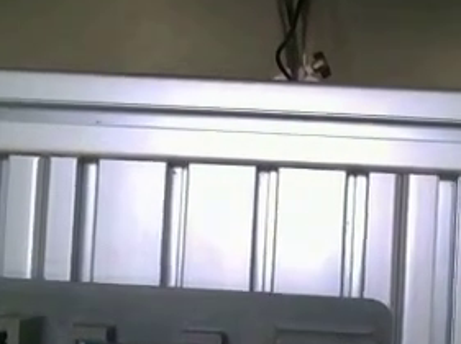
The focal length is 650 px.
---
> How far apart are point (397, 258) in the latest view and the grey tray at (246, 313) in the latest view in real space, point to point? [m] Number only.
0.070
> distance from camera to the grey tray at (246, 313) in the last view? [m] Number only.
0.266
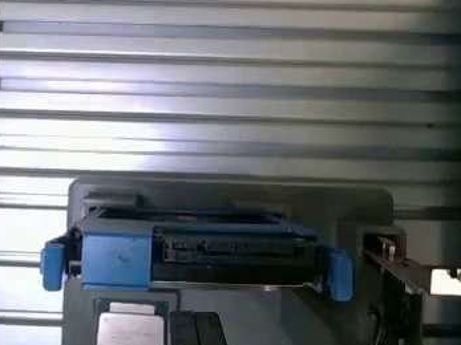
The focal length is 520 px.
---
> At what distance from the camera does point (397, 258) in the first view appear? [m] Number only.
0.273
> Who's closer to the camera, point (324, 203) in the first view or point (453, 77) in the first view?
point (324, 203) in the first view
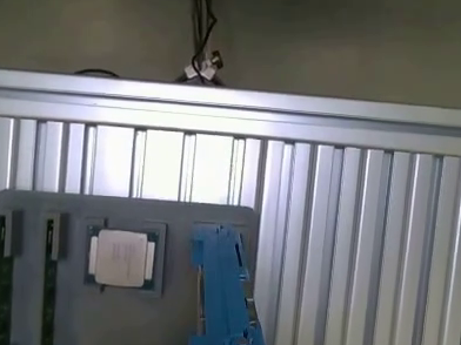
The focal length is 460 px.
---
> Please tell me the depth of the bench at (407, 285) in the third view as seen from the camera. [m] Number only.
0.376
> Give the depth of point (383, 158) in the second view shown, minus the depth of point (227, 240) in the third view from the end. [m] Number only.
0.087
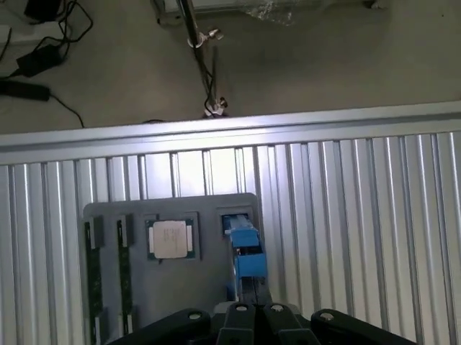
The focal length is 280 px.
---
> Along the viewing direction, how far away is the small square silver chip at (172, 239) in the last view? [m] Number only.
0.314
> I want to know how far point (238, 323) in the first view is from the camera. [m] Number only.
0.266
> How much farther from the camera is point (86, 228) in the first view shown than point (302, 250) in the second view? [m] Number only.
0.083
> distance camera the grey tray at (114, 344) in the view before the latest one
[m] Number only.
0.346
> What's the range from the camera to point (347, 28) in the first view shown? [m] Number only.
1.152
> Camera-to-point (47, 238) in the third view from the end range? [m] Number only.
0.344
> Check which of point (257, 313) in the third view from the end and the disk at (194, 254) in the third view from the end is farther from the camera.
point (257, 313) in the third view from the end
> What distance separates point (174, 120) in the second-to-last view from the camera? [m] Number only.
0.369
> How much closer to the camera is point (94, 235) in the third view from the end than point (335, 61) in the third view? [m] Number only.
1.054
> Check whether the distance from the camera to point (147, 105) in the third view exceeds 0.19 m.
Yes
